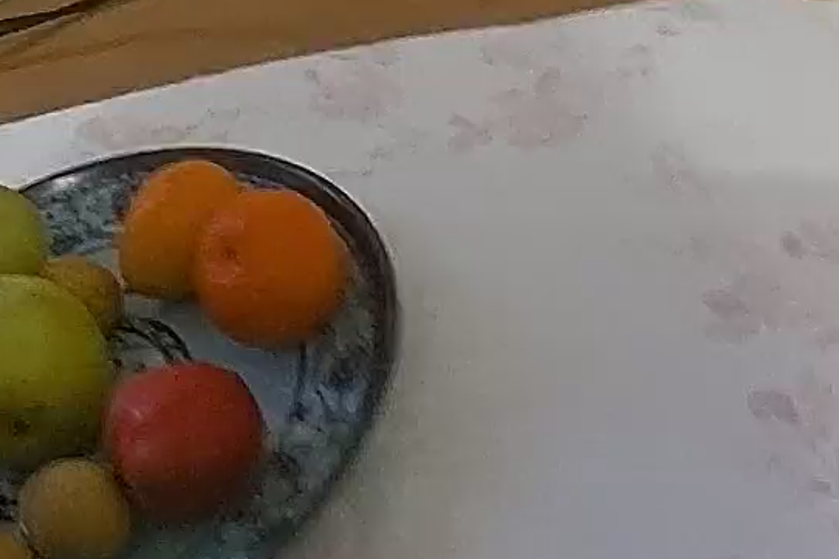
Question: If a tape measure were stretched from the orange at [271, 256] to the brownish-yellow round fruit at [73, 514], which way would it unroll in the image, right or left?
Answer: Left

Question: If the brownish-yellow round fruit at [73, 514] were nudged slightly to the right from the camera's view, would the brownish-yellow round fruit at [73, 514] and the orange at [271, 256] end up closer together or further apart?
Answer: Closer together

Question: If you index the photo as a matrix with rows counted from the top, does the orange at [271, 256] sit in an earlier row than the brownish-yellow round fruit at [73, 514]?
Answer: Yes

